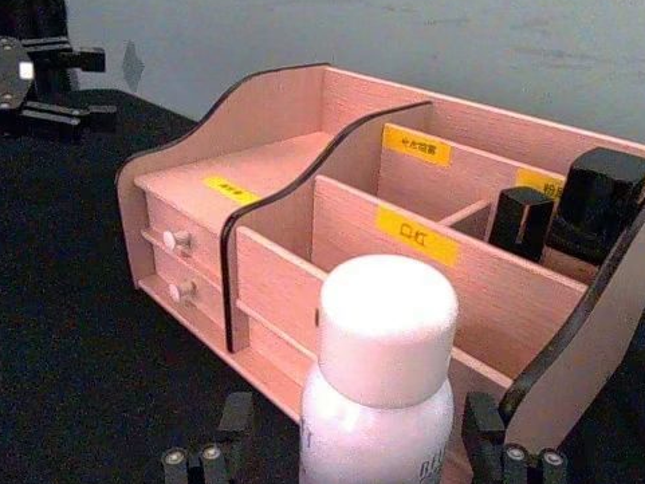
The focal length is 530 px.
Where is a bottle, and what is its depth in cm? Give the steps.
Position in the image: (378, 404)
Edges: (305, 387), (451, 392)
Apparent size = √((451 - 305)² + (392 - 387)²) = 146 px
True size ≈ 4.0 cm
Distance = focal length × true size / apparent size = 530 × 4.0 / 146 = 14.5 cm
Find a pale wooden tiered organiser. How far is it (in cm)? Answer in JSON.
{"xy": [318, 212], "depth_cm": 31.3}
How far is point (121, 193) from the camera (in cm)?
34.1
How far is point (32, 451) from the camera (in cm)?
25.6
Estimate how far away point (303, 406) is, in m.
0.150
